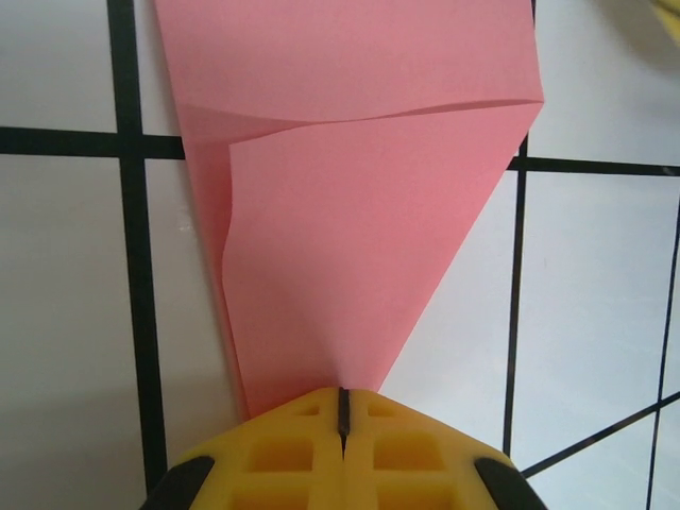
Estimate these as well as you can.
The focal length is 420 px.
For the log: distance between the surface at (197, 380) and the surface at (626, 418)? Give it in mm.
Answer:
173 mm
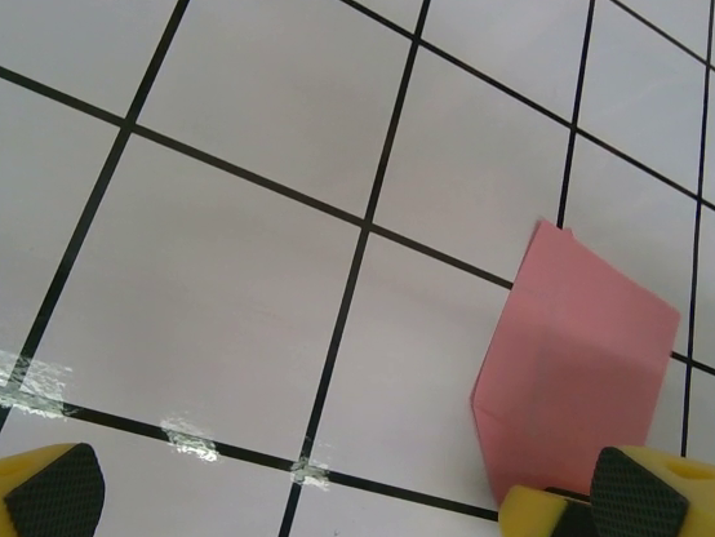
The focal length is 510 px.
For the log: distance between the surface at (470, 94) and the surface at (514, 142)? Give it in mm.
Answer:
33 mm
